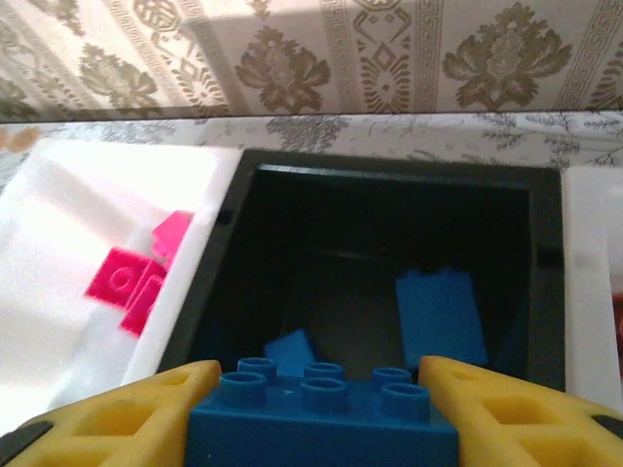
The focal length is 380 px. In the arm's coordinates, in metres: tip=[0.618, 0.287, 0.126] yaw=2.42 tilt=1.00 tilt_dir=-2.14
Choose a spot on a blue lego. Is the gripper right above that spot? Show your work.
Blue lego: at (321, 418)
Spot straight below the gripper: (319, 377)
Offset right in the image: about 0.006 m
Offset up in the image: about -0.012 m
Image right, in the arm's axes = (cos(yaw), sin(yaw)) = (cos(2.42), sin(2.42)) = (-0.751, 0.661)
Image up, in the arm's axes = (-sin(yaw), cos(yaw)) = (-0.661, -0.751)
Move = offset right * image right + offset up * image up = 0.006 * (-0.751, 0.661) + (-0.012) * (-0.661, -0.751) = (0.003, 0.013) m
Goal = tip + move = (0.618, 0.287) + (0.003, 0.013) = (0.621, 0.300) m
Distance to move = sqrt(0.003^2 + 0.013^2) = 0.013 m
Lined up (within 0.02 m)? 0.013 < 0.02, so yes
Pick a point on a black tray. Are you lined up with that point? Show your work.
Black tray: at (390, 194)
Spot straight below the gripper: (319, 377)
Offset right in the image: about 0.023 m
Offset up in the image: about 0.072 m
Image right, in the arm's axes = (cos(yaw), sin(yaw)) = (cos(2.42), sin(2.42)) = (-0.751, 0.661)
Image up, in the arm's axes = (-sin(yaw), cos(yaw)) = (-0.661, -0.751)
Move = offset right * image right + offset up * image up = 0.023 * (-0.751, 0.661) + 0.072 * (-0.661, -0.751) = (-0.065, -0.039) m
Goal = tip + move = (0.618, 0.287) + (-0.065, -0.039) = (0.553, 0.248) m
Distance to move = sqrt((-0.065)^2 + (-0.039)^2) = 0.076 m
Lined up (within 0.02 m)? 0.076 >= 0.02, so no
